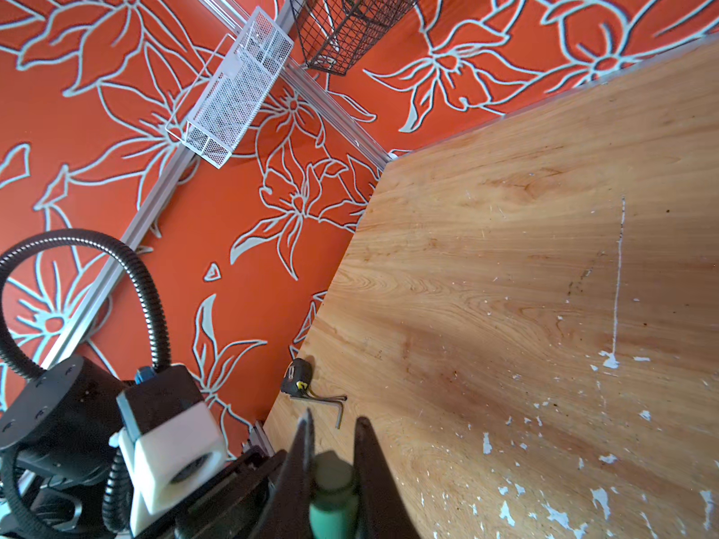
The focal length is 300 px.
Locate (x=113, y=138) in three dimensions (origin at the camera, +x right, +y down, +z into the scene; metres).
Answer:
(-0.480, -0.240, 0.544)

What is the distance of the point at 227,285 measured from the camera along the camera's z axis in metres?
0.68

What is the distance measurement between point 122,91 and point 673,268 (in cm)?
85.5

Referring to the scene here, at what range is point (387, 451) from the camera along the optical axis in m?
0.42

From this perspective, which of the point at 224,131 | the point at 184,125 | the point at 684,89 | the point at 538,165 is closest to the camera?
the point at 684,89

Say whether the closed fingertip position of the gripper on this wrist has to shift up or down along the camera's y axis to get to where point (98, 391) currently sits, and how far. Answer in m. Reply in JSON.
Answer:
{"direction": "down", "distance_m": 0.019}

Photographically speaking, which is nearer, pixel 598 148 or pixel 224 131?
pixel 598 148

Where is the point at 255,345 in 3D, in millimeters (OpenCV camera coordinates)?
(-257, 171, 720)

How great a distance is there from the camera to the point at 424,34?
52.6 cm

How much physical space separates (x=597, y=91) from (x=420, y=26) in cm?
28.6

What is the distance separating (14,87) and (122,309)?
15.81 inches

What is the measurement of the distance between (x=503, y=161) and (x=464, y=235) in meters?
0.14

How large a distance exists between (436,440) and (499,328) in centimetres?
15.0

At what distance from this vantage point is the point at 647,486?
0.25 metres

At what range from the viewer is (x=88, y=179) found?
52.6cm

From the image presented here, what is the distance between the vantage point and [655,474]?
0.821ft

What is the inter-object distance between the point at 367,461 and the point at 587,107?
0.55 meters

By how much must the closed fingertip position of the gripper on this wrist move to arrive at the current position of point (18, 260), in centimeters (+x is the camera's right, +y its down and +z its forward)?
(-15.7, -5.2, 3.7)

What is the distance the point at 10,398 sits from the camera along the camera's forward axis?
1.595 ft

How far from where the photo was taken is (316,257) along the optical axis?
800mm

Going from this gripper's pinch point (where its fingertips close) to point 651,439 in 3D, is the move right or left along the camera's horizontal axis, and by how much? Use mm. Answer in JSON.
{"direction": "right", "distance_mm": 235}

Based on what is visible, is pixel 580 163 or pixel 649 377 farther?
pixel 580 163

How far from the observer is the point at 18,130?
0.47m

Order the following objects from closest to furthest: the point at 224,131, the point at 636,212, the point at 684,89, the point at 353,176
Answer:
the point at 636,212
the point at 684,89
the point at 224,131
the point at 353,176

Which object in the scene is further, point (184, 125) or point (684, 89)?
point (184, 125)

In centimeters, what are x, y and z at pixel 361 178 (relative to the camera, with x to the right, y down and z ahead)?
(0.0, -24.5, 86.5)

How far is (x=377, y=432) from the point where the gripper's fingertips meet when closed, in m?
0.40
